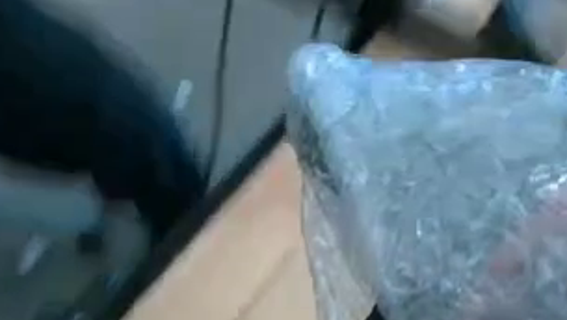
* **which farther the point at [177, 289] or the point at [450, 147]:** the point at [177, 289]
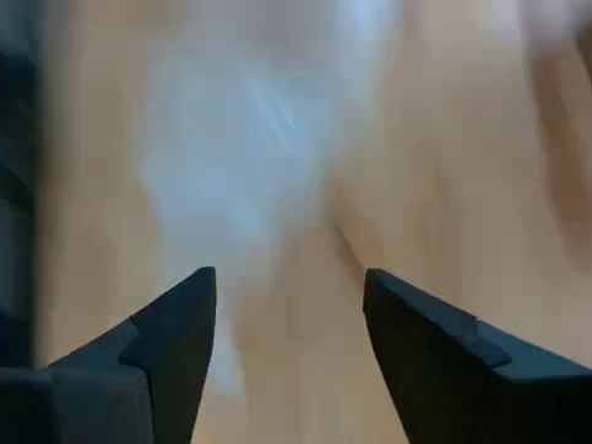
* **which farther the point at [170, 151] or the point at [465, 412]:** the point at [170, 151]
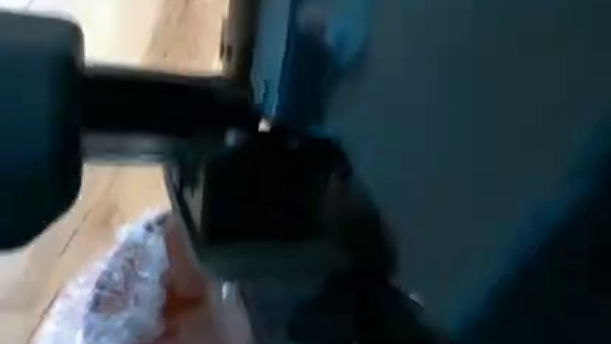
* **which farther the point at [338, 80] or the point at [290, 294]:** the point at [290, 294]
